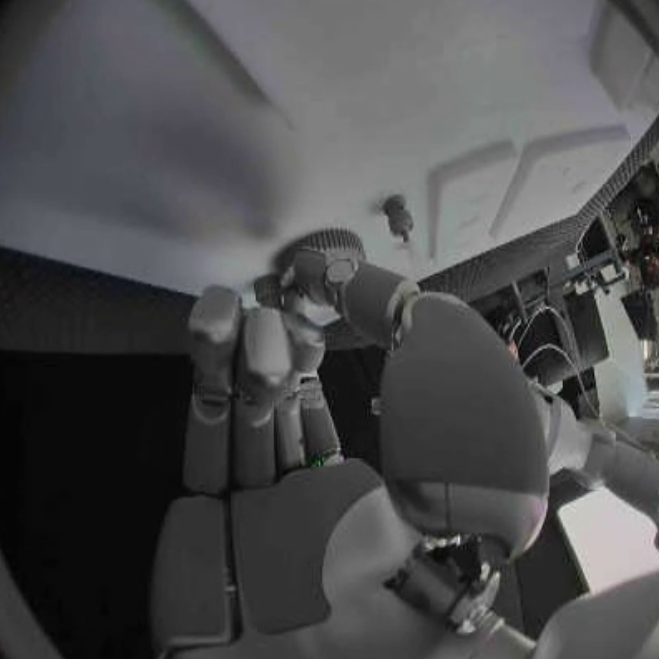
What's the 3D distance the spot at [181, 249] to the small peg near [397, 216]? ~11.5 centimetres
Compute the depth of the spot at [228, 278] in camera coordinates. Somewhere near 13.8 centimetres.
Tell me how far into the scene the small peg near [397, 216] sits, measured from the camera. Approximately 11.2 centimetres.
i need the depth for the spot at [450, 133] Around 7.8 centimetres.
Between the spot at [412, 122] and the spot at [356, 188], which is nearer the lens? Going with the spot at [412, 122].
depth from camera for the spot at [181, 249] Approximately 10.0 centimetres.
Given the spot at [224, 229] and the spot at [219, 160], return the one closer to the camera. It looks like the spot at [219, 160] is nearer.
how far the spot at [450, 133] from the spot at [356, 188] Approximately 5.1 centimetres.
